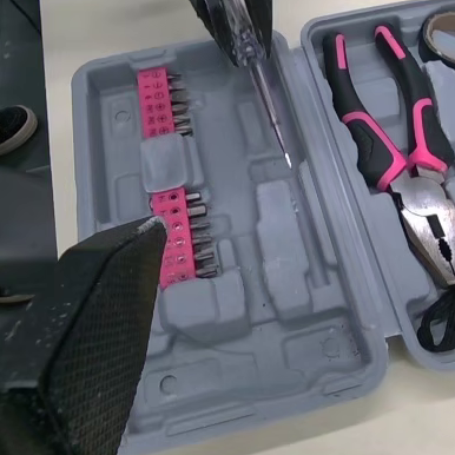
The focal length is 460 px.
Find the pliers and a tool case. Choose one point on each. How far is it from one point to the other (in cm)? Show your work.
Pliers: pixel (411, 178), depth ≈ 22.2 cm
Tool case: pixel (278, 337), depth ≈ 19.9 cm
Difference across the image ≈ 9.5 cm
Depth difference = 22.2 − 19.9 = 2.3 cm
Straight-line distance = √(difference across the image² + depth difference²) = √(9.5² + 2.3²) = 9.8 cm
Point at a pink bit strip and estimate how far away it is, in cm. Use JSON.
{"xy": [167, 204], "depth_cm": 21.7}
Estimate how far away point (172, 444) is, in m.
0.175
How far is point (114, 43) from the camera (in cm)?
28.4
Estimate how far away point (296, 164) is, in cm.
23.0
